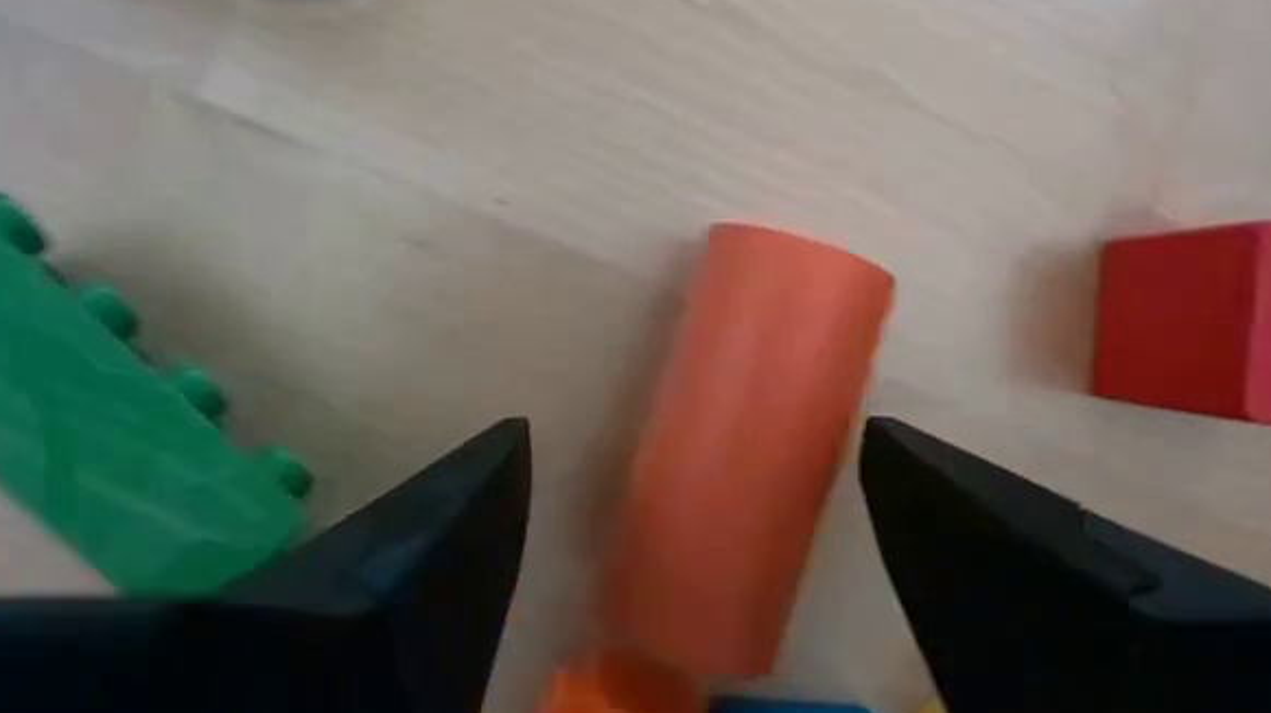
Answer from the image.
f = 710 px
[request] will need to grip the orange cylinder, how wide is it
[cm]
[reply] 2.7 cm.
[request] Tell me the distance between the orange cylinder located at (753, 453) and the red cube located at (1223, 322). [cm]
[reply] 7.5 cm.
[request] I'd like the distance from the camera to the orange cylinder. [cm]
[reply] 9.5 cm.
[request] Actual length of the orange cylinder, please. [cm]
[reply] 5.9 cm.
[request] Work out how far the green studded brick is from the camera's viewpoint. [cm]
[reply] 8.6 cm.
